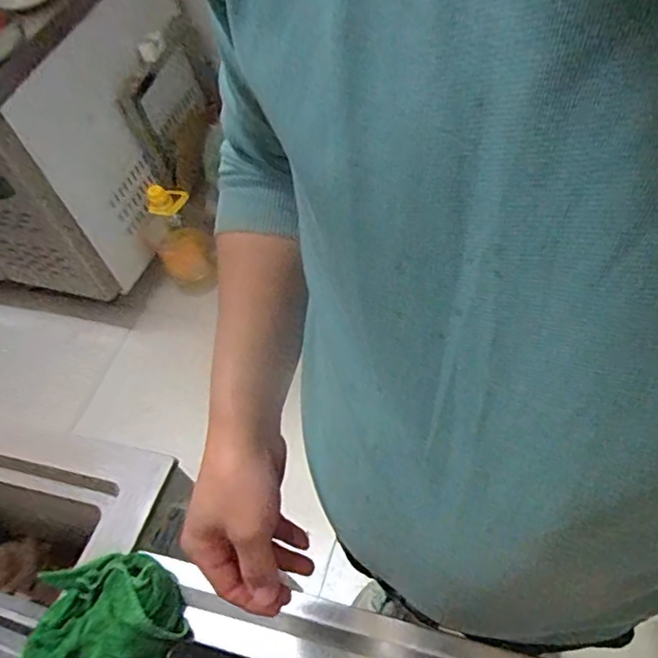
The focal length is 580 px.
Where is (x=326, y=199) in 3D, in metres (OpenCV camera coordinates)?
(0.000, -0.054, 0.255)

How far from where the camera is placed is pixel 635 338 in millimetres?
176

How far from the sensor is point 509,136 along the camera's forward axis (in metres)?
0.185

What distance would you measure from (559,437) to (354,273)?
113mm

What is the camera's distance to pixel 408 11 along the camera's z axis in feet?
0.651

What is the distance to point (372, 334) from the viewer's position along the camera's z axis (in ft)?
0.909

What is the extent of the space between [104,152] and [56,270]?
353mm

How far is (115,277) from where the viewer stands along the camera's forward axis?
192.0cm

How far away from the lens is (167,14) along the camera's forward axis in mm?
1936

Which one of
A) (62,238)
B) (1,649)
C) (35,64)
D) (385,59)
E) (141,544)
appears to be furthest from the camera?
(62,238)

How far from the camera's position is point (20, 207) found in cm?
158.4

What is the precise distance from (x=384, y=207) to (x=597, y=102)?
92mm

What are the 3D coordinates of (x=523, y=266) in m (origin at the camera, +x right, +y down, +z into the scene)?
(0.068, -0.022, 0.200)

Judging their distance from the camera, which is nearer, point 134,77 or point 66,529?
point 66,529

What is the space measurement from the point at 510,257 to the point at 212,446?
0.275m

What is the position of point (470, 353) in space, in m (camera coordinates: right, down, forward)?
(0.059, 0.010, 0.237)

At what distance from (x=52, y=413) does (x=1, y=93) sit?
862mm

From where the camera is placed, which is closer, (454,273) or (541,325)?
(541,325)

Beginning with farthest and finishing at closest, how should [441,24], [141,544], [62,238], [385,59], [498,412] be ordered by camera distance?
1. [62,238]
2. [141,544]
3. [498,412]
4. [385,59]
5. [441,24]

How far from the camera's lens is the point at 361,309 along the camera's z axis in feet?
0.899

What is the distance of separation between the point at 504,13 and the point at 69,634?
2.067 ft

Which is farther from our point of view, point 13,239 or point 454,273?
point 13,239

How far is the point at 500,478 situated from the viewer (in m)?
0.255
